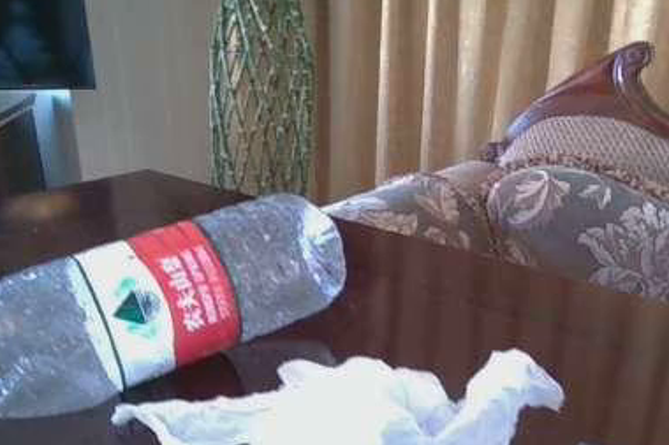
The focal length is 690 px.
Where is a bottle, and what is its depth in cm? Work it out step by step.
Location: (78, 328)
Endpoints: (75, 255), (117, 393)
Apparent size = sqrt((117 - 75)^2 + (393 - 255)^2) = 144 px
Physical size ≈ 6.2 cm
Depth = focal length * physical size / apparent size = 690 * 6.2 / 144 = 29.7 cm
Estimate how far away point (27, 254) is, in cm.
47.4
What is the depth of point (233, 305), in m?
0.311
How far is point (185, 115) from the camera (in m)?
2.770
